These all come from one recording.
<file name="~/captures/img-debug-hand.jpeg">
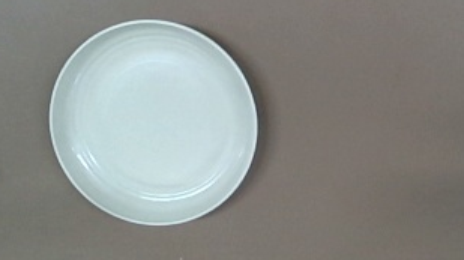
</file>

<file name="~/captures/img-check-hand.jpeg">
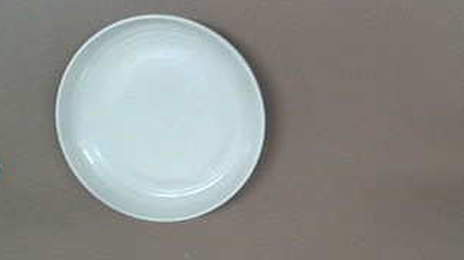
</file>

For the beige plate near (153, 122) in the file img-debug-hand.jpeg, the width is 19.9 centimetres.
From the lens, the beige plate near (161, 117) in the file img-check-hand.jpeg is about 56.4 centimetres away.
